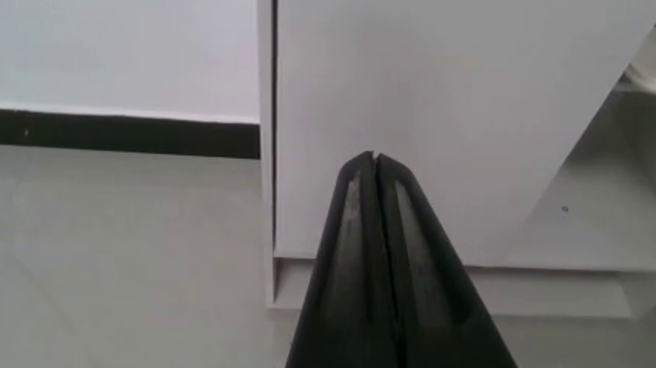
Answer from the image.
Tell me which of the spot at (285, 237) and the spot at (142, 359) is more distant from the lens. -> the spot at (142, 359)
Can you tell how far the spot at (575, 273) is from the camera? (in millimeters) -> 777 millimeters
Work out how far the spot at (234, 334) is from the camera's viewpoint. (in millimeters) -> 677 millimeters
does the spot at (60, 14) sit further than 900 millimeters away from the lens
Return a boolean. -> false
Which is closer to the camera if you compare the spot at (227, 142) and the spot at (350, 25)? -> the spot at (350, 25)
